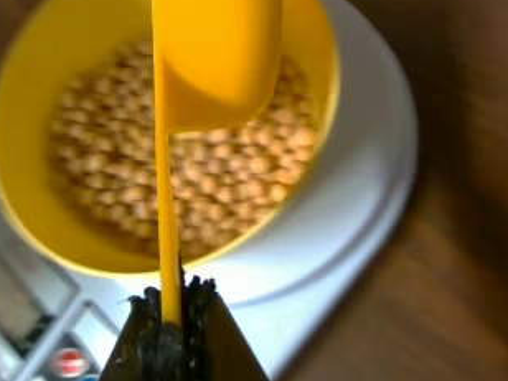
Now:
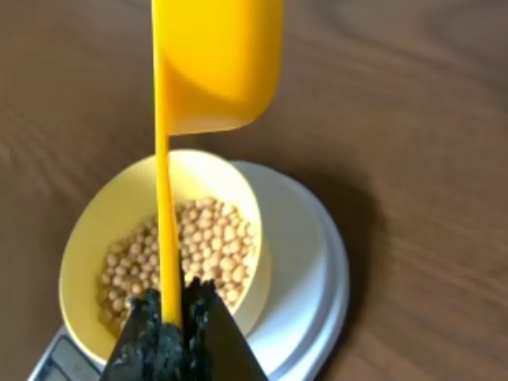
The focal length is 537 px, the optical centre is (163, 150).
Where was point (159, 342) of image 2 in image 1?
on the gripper
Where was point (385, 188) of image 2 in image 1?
[469, 27]
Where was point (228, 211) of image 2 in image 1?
hidden
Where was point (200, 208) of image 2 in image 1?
hidden
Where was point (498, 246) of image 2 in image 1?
out of view
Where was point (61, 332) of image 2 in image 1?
out of view
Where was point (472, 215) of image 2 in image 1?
out of view
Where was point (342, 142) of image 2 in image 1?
out of view
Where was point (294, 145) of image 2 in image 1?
out of view
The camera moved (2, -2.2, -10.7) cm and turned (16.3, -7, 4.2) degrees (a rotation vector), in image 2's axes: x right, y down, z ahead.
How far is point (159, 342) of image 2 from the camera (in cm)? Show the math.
In image 1: it moves with the camera, so can't triangulate
Depth ≈ 8.2 cm
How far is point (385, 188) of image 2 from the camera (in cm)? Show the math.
In image 1: (469, 27)
Lens distortion: small
Corrected for the turn = (469, 27) rotated by (-16.3, 7, -4.2) degrees = (546, 153)
Parallax in x = 546 - 385 = 161 px
Pixels from centre = 546 - 163 = 383 px
Depth = (focal length × move right - pixels from centre × move ahead) / parallax = (537 × 2 - 383 × (-10.7)) / 161 = (1074 - (-4098.1)) / 161 = 5172.1 / 161 = 32.1 cm
